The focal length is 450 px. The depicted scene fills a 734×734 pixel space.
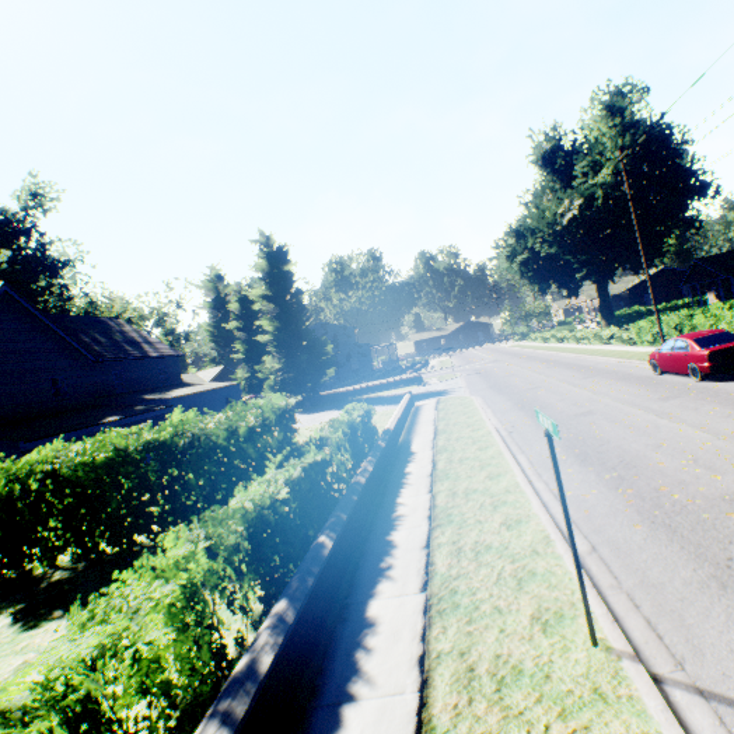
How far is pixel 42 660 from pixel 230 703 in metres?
1.49

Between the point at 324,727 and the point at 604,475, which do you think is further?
the point at 604,475

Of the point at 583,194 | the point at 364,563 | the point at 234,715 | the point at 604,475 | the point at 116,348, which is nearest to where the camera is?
the point at 234,715

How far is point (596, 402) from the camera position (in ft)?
52.6

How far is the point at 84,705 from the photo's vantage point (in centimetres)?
340

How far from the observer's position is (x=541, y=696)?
4.16m

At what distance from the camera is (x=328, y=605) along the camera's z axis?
6418 millimetres

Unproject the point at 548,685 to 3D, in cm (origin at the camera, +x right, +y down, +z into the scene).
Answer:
(170, 296, 426)

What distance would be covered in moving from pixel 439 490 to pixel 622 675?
6177 mm

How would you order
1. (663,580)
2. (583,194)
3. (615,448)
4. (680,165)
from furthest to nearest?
(680,165), (583,194), (615,448), (663,580)

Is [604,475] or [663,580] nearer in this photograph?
[663,580]

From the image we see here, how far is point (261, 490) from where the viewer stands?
24.8 ft

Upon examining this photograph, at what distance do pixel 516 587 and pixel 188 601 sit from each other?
3.94m

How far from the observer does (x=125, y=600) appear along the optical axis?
416cm

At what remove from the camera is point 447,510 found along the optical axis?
29.6 ft

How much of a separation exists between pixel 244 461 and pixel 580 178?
4513cm

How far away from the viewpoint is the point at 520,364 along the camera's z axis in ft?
119

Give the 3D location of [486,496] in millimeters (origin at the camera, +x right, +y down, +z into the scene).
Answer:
(2489, 2651, 9271)

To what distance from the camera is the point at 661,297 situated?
195 ft

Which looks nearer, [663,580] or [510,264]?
[663,580]

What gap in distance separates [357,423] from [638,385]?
11.8 metres

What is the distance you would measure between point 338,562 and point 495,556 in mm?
2405

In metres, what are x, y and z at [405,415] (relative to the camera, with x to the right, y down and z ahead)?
(1.82, 2.19, 20.70)
